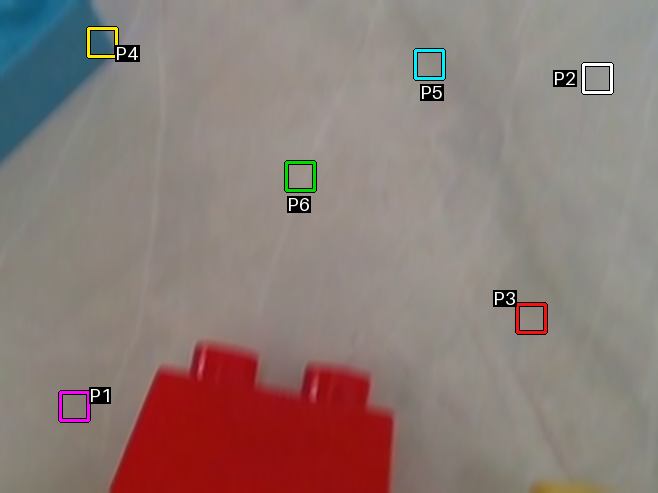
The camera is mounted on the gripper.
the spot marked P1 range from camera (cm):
12
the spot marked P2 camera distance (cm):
13
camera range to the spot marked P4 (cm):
12
